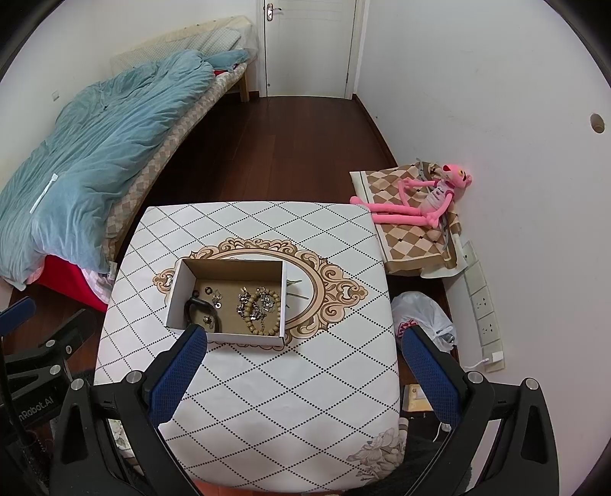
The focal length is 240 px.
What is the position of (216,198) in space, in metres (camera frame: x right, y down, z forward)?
(-0.456, -0.317, 1.143)

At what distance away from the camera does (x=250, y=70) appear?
5.435 ft

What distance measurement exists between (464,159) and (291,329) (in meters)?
0.791

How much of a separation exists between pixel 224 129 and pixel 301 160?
2.469ft

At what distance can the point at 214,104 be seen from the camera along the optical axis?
1047mm

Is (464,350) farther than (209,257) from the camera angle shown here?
Yes

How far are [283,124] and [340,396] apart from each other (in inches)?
70.78

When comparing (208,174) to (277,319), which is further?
(208,174)

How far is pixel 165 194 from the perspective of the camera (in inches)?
45.55

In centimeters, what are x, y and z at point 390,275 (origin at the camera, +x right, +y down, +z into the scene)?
(34.4, 6.5, 89.1)

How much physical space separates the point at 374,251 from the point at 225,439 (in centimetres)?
43.7

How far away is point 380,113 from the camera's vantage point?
1.394 m

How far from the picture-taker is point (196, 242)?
0.456 metres

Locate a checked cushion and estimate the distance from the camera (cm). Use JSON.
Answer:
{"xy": [404, 236], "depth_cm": 76.7}

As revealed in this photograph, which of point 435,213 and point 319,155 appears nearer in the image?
point 435,213

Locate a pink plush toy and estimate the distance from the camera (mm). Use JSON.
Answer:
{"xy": [424, 200], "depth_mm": 776}

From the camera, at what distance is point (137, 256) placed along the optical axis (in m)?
0.432

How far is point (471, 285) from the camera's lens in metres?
0.640

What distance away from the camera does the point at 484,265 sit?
0.585 metres
